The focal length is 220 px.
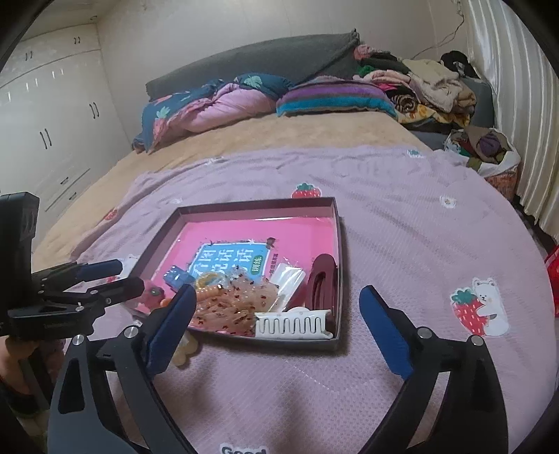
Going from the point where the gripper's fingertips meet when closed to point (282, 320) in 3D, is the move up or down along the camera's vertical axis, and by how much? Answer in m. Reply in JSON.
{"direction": "down", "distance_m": 0.048}

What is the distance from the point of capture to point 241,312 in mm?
208

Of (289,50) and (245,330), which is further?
(289,50)

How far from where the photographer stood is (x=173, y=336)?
82 mm

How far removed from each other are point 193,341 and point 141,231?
32.4cm

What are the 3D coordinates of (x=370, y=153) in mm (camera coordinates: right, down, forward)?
(247, -203, 509)

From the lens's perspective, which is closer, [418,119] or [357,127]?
[357,127]

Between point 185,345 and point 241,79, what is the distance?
1.38 meters

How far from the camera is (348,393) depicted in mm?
150

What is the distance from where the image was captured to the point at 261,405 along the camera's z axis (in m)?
0.16

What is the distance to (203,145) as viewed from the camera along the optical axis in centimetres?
91.7

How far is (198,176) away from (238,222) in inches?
11.23

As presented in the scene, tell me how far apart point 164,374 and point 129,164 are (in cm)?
140.5

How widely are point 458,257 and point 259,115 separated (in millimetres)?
1263

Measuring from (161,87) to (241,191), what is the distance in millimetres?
2171

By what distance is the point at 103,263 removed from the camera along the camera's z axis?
0.604ft

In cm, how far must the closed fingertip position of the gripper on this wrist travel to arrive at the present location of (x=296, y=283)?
11.3

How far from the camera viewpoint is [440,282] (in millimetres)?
209

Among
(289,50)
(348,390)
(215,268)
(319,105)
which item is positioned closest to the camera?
(348,390)

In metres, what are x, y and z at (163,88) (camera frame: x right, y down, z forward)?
(-1.200, -1.481, 1.653)

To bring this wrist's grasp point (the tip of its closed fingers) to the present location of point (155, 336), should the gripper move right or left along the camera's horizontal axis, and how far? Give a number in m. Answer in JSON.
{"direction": "left", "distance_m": 0.050}

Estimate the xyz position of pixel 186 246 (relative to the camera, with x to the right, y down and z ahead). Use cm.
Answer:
(-16.4, 3.1, 36.0)

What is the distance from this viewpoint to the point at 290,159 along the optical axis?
545mm

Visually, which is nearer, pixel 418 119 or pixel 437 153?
pixel 437 153

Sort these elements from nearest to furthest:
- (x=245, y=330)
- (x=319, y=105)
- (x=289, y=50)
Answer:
1. (x=245, y=330)
2. (x=319, y=105)
3. (x=289, y=50)

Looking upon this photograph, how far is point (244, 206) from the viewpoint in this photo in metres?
0.38

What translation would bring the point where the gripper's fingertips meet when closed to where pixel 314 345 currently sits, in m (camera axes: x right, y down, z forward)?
(0.034, 0.074, 0.052)
